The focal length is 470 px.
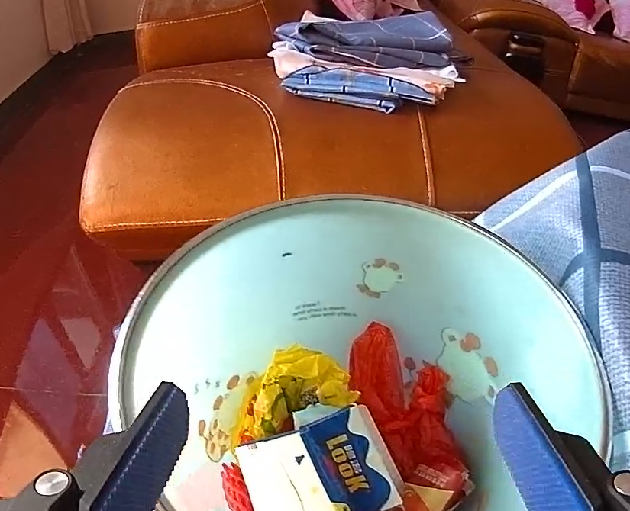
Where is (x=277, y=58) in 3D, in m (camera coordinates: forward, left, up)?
(0.870, 0.077, 0.388)

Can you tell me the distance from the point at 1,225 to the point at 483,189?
4.298 feet

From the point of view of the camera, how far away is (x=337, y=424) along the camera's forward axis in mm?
268

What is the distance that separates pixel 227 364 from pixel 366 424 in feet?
0.314

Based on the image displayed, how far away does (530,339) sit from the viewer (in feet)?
0.767

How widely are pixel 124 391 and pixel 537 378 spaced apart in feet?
0.659

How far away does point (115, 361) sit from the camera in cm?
17.7

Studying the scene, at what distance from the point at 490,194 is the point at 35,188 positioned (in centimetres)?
134.6

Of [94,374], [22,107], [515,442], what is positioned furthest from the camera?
[22,107]

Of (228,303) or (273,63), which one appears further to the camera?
(273,63)

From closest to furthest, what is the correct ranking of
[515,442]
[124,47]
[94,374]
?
1. [515,442]
2. [94,374]
3. [124,47]

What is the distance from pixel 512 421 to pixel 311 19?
1.154 meters

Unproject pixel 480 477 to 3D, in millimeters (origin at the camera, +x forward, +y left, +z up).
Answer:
(271, -107, -145)

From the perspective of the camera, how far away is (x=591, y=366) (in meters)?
0.183

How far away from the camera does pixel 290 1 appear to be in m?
1.078

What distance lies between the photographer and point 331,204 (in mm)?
271

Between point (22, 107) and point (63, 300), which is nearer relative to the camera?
point (63, 300)

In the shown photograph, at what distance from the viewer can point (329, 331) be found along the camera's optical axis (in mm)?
322

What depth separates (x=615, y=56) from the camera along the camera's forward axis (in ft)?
5.012

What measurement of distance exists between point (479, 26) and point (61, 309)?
1.637 metres

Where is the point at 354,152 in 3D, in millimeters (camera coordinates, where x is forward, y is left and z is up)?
(786, -66, 174)

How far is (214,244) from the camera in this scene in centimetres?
23.8

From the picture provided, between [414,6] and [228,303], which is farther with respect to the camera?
[414,6]
